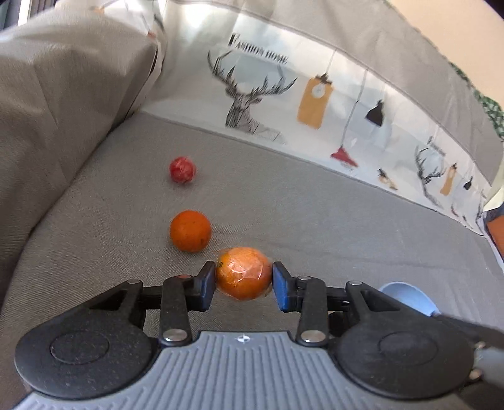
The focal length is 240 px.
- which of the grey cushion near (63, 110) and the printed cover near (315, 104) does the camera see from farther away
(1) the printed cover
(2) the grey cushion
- 1
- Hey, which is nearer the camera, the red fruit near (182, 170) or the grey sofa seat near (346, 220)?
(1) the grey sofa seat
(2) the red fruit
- 2
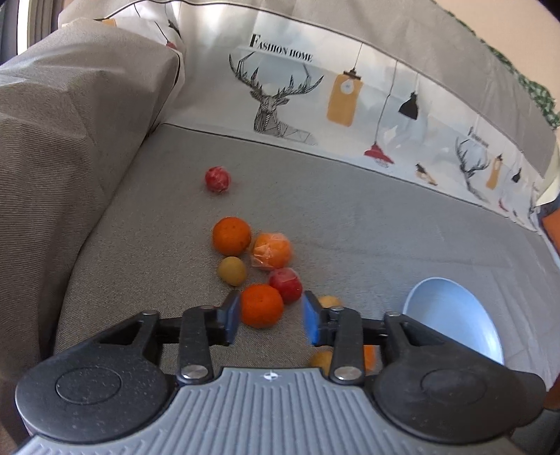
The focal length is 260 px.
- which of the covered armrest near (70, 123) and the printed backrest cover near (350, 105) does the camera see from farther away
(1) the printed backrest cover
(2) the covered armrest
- 1
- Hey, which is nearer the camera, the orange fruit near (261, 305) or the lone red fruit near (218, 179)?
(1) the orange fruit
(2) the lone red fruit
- 1
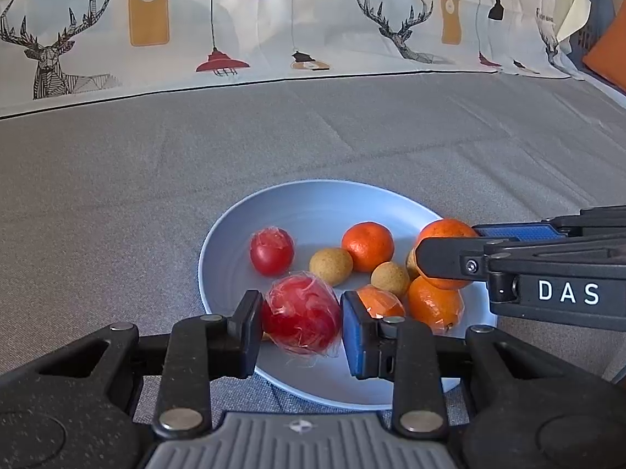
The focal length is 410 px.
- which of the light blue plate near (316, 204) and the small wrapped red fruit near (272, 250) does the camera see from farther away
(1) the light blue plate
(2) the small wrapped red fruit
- 1
